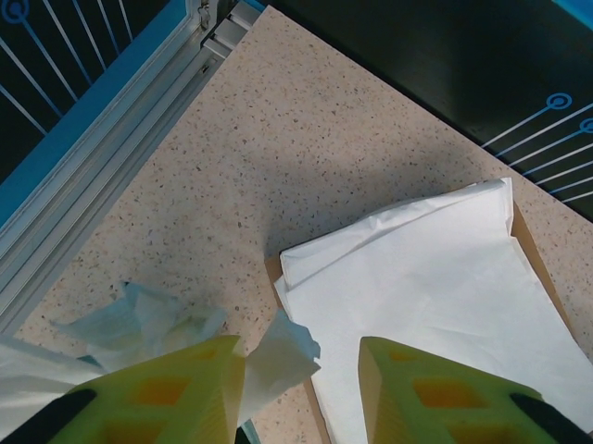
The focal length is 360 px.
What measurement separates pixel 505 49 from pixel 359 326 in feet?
0.803

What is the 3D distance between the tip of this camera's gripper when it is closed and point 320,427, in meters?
0.178

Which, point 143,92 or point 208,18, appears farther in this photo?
point 208,18

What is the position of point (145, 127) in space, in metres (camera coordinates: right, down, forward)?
(-0.129, -0.081, 0.306)

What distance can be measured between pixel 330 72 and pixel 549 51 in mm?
178

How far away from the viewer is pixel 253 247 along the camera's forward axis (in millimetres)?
295

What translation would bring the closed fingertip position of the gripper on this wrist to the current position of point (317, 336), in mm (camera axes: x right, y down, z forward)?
(12, 41, 142)

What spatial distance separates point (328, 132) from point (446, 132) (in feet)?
0.422

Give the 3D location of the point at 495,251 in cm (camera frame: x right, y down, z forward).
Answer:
(16.5, 2.5, 29.7)

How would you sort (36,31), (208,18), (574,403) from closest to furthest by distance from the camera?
(36,31) < (574,403) < (208,18)

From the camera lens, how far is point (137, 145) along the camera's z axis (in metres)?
0.301

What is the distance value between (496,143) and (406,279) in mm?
197

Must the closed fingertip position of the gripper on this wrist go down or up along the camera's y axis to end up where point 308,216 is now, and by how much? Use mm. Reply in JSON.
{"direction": "up", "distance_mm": 38}

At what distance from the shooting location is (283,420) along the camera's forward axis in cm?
27.1

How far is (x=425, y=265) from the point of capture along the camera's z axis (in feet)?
0.913

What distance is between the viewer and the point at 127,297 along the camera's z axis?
263 millimetres

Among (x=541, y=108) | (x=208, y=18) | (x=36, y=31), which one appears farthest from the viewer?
(x=208, y=18)

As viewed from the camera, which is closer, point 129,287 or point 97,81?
point 129,287

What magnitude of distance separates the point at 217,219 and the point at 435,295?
0.181 meters

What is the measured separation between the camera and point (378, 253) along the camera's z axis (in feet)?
0.870

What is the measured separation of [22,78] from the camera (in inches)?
9.29

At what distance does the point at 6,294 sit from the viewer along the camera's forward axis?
25.7 centimetres

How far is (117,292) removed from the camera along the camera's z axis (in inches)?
10.37

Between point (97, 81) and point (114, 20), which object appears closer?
point (114, 20)

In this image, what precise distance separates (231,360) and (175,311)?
0.688 ft

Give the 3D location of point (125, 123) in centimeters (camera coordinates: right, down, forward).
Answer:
(-14.8, -8.5, 31.0)

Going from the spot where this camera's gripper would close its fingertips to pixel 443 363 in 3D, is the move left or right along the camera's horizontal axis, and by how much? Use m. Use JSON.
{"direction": "right", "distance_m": 0.029}
